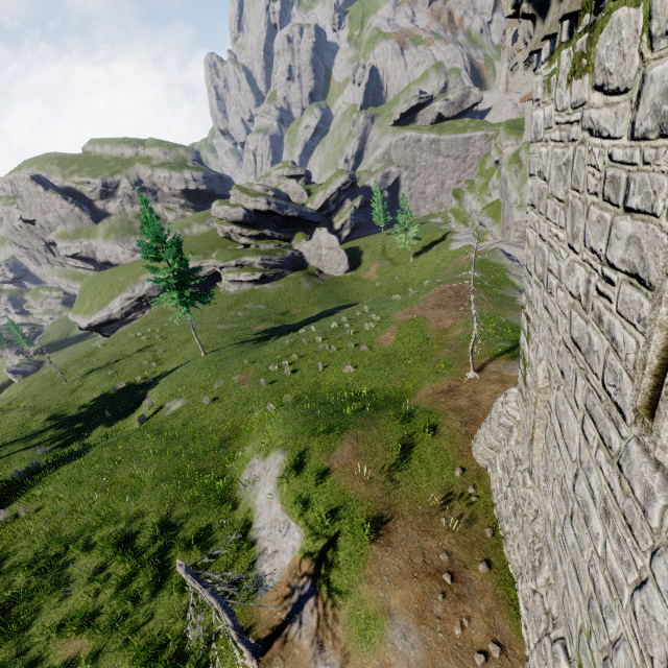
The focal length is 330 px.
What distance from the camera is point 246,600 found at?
11.0m

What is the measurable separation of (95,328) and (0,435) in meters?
31.5

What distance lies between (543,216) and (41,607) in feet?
68.9

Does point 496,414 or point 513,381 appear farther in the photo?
point 513,381

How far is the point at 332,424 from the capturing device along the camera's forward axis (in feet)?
51.4

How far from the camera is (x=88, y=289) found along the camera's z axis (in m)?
59.8

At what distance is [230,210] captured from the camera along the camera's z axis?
5675 centimetres

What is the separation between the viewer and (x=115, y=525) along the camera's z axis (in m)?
15.2

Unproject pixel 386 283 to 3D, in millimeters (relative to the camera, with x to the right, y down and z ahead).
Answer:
(8438, -8104, 53469)

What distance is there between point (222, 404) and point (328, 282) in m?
37.8

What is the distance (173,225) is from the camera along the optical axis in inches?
2584

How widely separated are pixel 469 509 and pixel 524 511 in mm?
2787

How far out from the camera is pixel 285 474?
1359 centimetres

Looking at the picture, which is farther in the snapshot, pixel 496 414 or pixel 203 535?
pixel 203 535

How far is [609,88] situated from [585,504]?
532 cm

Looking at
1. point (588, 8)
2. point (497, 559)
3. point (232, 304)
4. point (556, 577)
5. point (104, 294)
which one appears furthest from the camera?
point (104, 294)

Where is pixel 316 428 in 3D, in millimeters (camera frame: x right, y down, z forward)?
(-802, 4401, 15562)

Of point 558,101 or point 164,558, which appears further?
point 164,558

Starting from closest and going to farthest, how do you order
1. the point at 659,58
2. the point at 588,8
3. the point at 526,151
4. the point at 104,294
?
1. the point at 659,58
2. the point at 588,8
3. the point at 526,151
4. the point at 104,294

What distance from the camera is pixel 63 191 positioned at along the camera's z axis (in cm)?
6850

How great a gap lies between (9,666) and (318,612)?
1089 centimetres

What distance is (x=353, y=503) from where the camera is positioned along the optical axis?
38.7ft

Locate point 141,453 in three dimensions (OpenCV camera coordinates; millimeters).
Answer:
(-11351, 7044, 19688)
